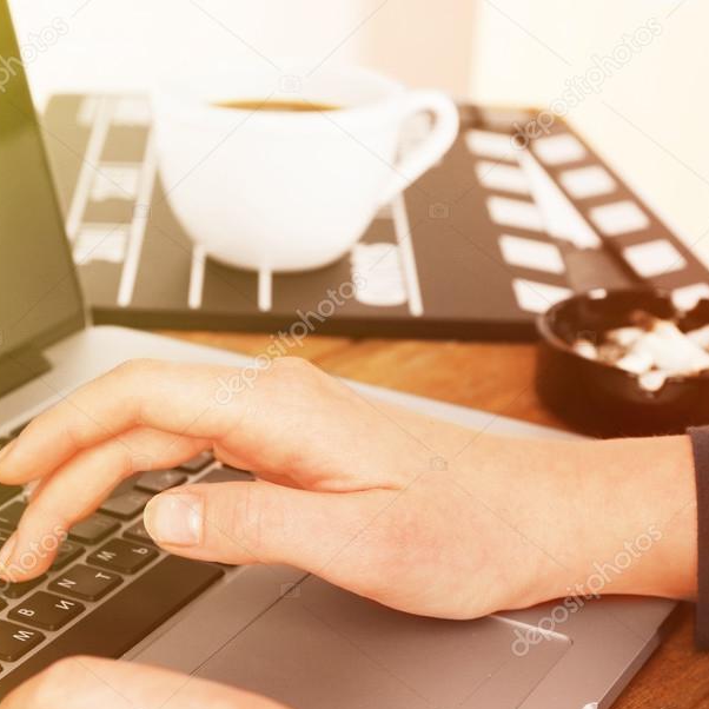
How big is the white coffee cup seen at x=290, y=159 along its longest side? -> 119 mm
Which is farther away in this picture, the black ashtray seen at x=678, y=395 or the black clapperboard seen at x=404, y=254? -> the black clapperboard
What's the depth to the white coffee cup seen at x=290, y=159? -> 643 mm
